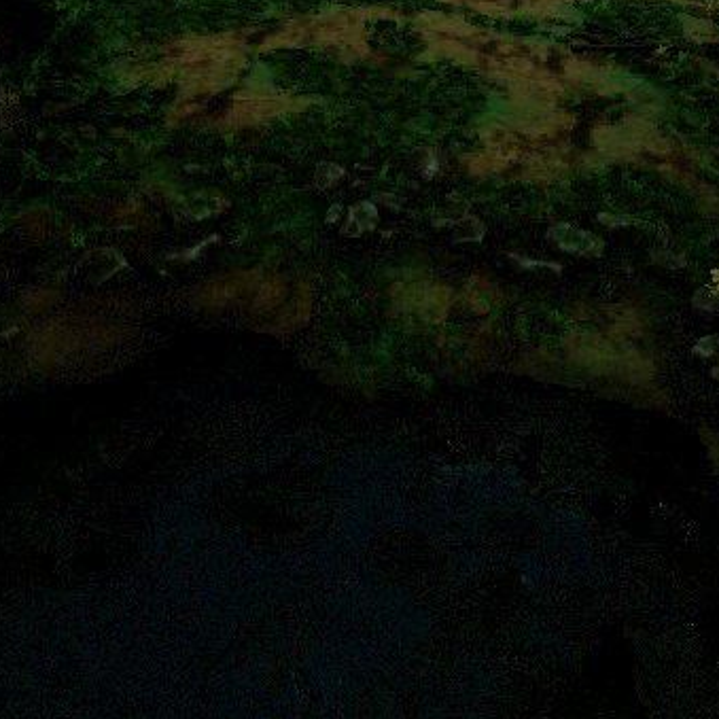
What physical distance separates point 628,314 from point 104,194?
15.1 feet

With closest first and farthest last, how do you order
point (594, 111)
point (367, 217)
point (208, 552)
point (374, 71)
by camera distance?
point (208, 552), point (367, 217), point (594, 111), point (374, 71)

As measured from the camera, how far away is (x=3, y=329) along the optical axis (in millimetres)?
4757

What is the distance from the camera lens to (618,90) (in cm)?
843

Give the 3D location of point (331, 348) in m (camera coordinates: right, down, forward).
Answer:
(-0.19, -0.11, 5.21)

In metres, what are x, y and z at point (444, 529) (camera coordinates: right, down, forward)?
(0.57, 1.06, 4.57)

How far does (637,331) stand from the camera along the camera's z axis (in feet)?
18.2

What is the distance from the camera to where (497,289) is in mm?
5606

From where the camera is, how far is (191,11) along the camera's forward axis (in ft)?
31.2

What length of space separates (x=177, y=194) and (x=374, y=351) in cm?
236

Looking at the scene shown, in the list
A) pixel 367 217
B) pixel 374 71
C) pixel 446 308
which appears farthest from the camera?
pixel 374 71

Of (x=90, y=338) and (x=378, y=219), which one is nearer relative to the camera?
(x=90, y=338)

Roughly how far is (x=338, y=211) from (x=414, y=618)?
325 centimetres

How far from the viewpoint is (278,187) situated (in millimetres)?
6364

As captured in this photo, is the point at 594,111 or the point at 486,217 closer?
the point at 486,217

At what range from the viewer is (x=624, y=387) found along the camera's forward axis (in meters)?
5.19

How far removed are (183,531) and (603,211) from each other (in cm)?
463

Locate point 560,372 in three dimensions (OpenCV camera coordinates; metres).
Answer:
(1.60, 0.08, 5.29)

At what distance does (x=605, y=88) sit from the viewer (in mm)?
8478

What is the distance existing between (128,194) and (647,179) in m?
5.06

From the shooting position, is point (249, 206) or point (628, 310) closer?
point (628, 310)

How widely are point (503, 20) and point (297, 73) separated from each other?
4528mm

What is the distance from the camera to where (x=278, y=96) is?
305 inches
